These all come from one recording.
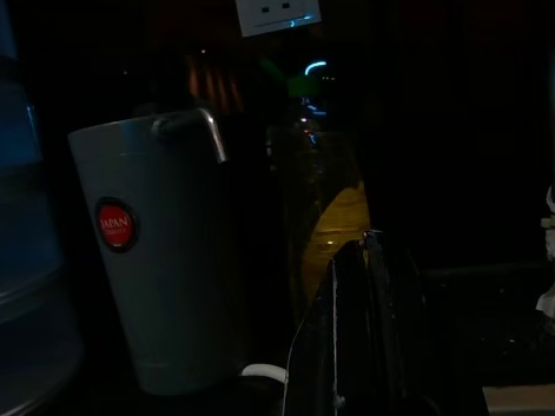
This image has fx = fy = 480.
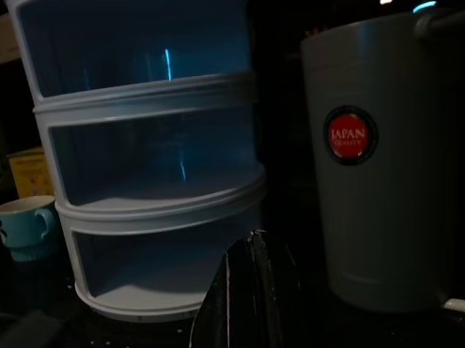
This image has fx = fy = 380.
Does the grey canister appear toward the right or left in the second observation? right
